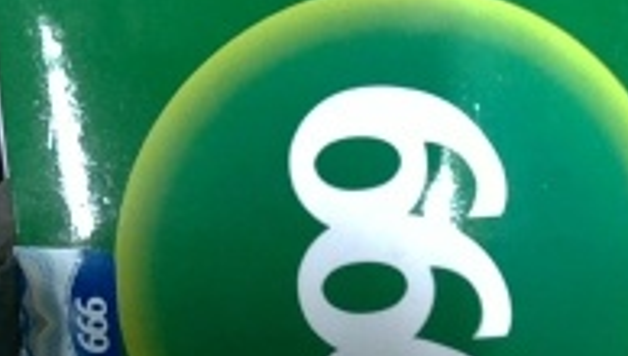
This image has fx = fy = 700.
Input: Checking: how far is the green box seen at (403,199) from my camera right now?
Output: 7 centimeters
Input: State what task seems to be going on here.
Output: The camera is held very close to a glossy printed item, perhaps to inspect or pick it up, but the exact task isn't clear.
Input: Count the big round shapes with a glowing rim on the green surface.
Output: One
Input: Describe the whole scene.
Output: A glossy green printed surface fills most of the view, with a large yellow-green ringed circle holding big white characters turned on their side. Light glares off the surface in places, and a small blue and pale printed area sits at the lower left.
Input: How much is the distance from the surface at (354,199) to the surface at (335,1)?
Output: 2 centimeters
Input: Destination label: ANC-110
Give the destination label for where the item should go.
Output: ANC-110
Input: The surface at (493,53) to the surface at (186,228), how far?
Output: 3 centimeters
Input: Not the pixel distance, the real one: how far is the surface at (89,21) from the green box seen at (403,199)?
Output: 4 centimeters
